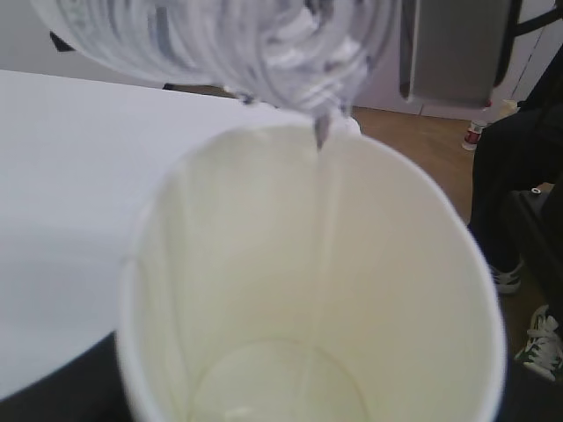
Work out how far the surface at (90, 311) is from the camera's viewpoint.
25.7 centimetres

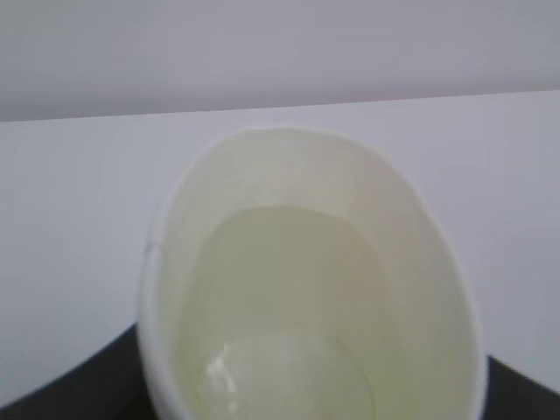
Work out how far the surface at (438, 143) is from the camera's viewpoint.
34.7 centimetres

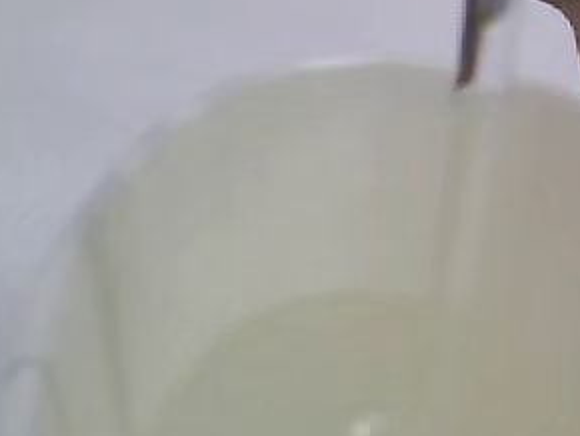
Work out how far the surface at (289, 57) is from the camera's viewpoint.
42.9 centimetres

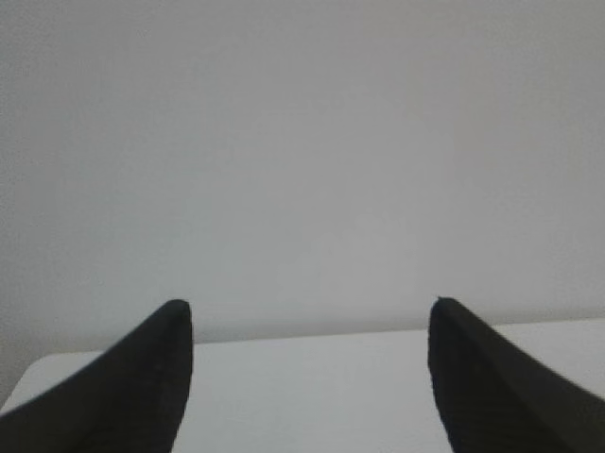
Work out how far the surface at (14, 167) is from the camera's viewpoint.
56.6 centimetres

